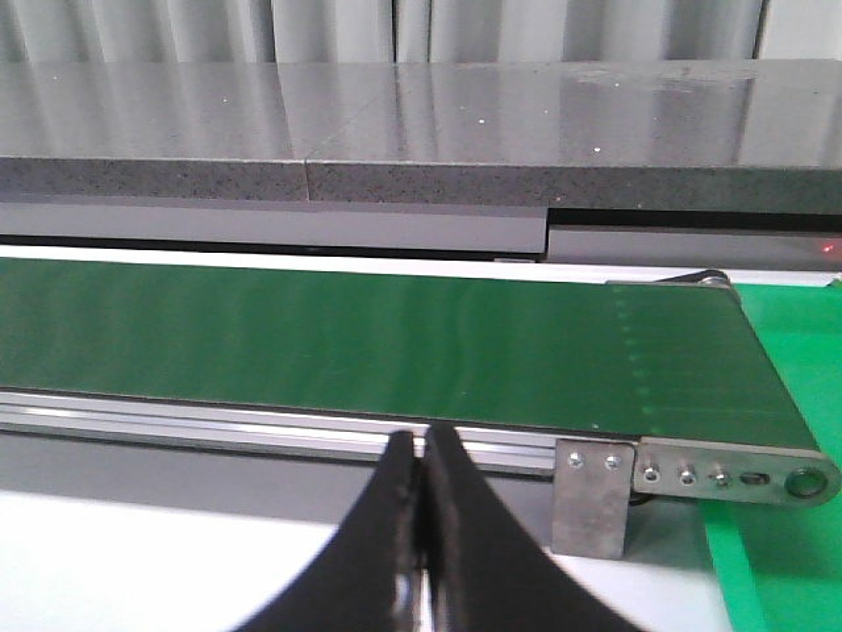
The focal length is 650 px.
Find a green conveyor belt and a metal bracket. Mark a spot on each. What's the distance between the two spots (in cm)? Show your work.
Green conveyor belt: at (776, 556), depth ≈ 31.1 cm
Metal bracket: at (592, 487), depth ≈ 29.6 cm
Offset across the image ≈ 9.8 cm
Depth offset = 31.1 − 29.6 = 1.5 cm
Distance = √(offset across the image² + depth offset²) = √(9.8² + 1.5²) = 9.9 cm
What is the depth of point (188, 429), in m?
0.324
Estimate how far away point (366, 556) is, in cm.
7.5
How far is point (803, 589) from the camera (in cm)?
29.5
